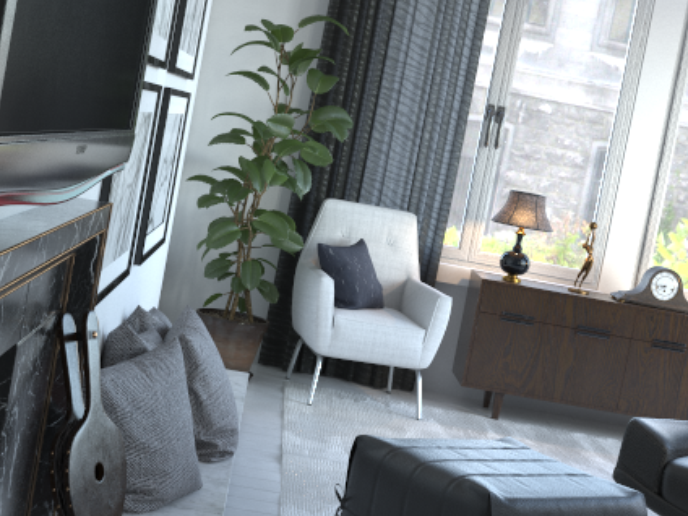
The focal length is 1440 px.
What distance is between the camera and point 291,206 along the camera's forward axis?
6.55 m

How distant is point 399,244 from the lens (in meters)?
6.41

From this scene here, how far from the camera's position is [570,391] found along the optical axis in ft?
20.6

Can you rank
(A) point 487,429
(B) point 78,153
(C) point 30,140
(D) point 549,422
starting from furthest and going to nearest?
1. (D) point 549,422
2. (A) point 487,429
3. (B) point 78,153
4. (C) point 30,140

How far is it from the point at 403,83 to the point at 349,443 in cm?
190

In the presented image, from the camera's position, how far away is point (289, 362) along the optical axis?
6.54 metres

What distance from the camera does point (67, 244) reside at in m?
2.22

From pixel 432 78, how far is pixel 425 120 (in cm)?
19

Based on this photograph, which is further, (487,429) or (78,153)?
(487,429)

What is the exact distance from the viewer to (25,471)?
253cm

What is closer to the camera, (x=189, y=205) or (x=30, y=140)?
(x=30, y=140)

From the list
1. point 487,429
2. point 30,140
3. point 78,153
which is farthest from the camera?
point 487,429

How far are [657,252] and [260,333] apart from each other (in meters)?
1.98

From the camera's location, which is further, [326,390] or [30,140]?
[326,390]

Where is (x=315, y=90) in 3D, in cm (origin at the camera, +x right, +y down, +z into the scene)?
(-11, -69, 587)

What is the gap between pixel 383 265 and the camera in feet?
21.0

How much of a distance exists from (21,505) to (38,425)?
0.46 ft

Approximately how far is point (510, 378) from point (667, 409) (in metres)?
0.72

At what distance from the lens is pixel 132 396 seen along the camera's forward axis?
3.43 meters

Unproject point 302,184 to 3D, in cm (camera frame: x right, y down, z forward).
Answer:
(-17, -31, 595)

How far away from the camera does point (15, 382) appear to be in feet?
7.36

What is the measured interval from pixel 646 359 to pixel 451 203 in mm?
1161

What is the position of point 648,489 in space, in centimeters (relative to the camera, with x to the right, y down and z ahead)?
(90, 68, 421)
